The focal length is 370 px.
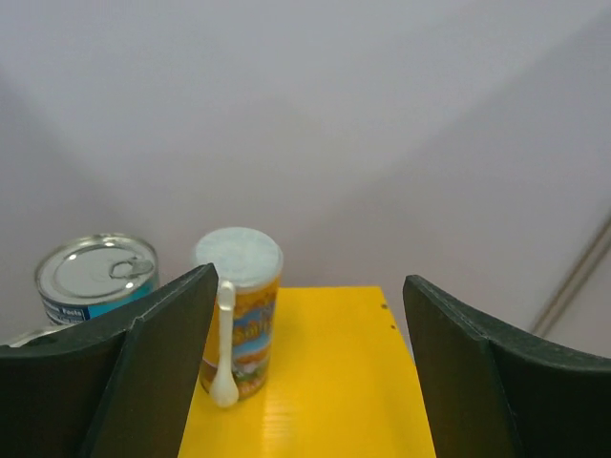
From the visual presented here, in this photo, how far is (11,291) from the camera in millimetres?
588

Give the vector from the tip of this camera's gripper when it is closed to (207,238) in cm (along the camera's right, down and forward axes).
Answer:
(-7.8, -1.4, 13.3)

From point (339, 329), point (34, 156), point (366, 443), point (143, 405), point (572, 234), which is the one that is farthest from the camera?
point (572, 234)

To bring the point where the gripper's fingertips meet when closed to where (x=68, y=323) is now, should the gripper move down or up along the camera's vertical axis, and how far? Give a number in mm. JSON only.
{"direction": "down", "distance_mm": 46}

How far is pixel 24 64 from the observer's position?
1.389 ft

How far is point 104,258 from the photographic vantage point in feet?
0.975

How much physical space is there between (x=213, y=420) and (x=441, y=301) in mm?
273

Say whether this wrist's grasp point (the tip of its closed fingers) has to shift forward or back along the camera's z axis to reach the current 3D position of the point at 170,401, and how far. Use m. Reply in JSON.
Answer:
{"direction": "back", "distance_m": 0.047}

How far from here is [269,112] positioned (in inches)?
19.68

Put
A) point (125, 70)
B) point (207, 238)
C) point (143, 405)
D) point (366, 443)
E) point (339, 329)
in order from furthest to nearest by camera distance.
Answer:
point (125, 70) → point (339, 329) → point (366, 443) → point (207, 238) → point (143, 405)

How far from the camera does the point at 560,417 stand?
57mm

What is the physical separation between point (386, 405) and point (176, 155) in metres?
0.404

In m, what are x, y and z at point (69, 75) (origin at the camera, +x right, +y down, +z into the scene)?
(-0.288, -0.186, 0.437)

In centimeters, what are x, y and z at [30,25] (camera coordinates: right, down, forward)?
(-31.0, -22.8, 40.6)

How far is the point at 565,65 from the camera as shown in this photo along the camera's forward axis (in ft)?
1.727

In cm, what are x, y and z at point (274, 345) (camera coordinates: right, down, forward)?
(-3.8, 11.7, 38.4)

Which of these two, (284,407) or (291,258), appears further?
(291,258)

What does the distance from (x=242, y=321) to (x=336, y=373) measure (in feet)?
0.463

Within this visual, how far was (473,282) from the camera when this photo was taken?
2.467 feet

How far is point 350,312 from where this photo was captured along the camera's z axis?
43.7cm

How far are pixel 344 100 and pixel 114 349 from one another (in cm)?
48.8

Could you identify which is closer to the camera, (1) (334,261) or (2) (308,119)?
(2) (308,119)

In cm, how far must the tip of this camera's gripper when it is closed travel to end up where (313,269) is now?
51.5

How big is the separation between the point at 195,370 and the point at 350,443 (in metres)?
0.240

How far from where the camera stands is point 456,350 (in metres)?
0.095

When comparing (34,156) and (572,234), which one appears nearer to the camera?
(34,156)

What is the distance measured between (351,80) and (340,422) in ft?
1.337
